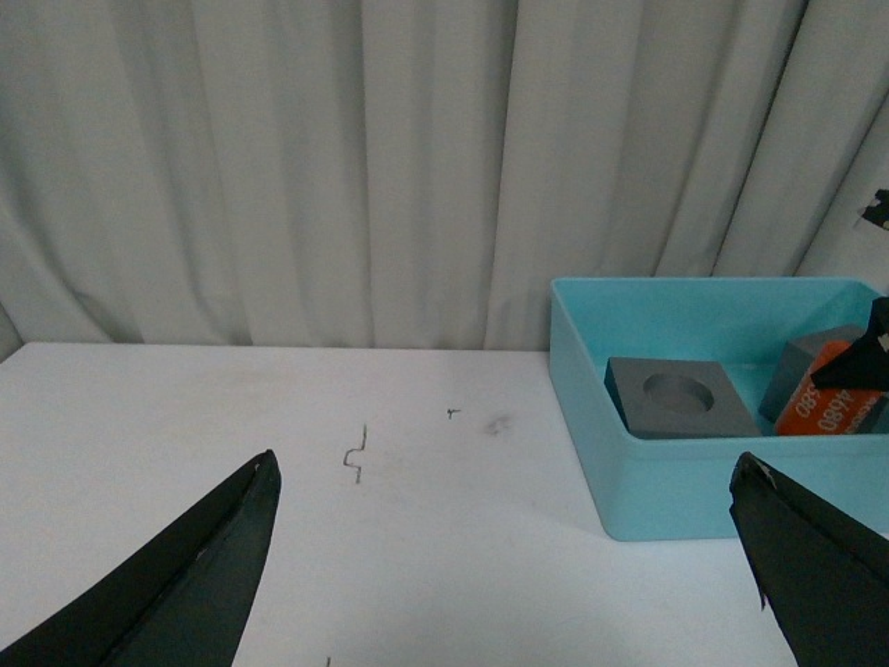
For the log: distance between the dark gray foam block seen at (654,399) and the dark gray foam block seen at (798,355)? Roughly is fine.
16 cm.
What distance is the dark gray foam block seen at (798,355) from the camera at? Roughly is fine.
47 cm.
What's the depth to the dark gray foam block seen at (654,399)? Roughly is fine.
41 cm.
